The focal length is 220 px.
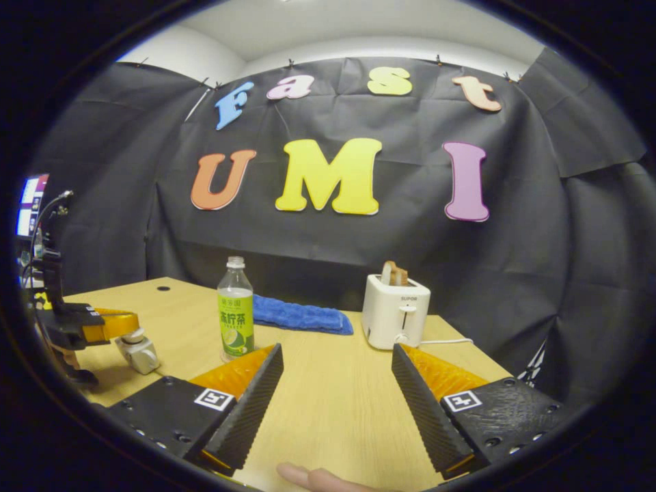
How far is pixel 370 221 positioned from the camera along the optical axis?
0.676 meters

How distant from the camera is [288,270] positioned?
739 mm

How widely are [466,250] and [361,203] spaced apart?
0.377 metres

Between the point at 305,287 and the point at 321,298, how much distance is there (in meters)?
0.068

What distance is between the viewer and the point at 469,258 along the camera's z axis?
0.579 meters

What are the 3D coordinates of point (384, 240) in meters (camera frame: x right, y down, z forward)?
(0.173, -0.018, 0.660)

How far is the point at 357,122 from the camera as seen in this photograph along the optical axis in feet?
2.355

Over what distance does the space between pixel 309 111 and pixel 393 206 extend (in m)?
0.600

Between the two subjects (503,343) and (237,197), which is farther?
(237,197)

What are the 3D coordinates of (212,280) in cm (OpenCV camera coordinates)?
(-49.5, 16.2, 83.1)

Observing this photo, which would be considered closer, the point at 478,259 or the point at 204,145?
the point at 478,259

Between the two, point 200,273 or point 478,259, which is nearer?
point 478,259

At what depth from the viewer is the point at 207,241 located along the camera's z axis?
0.840 meters

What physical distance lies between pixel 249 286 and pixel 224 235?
0.547 metres

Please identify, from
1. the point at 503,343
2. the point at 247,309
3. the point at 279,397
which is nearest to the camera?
the point at 279,397

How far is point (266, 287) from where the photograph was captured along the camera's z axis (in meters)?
0.765

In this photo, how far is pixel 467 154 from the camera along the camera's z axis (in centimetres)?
56.3

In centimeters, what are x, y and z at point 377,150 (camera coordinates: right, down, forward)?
(16.7, -37.7, 68.3)

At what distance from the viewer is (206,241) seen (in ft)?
2.758

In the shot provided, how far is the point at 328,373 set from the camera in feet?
1.138

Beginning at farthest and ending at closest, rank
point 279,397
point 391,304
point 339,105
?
point 339,105, point 391,304, point 279,397

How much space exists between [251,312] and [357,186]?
54.0 cm

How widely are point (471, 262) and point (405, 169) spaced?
15.84 inches
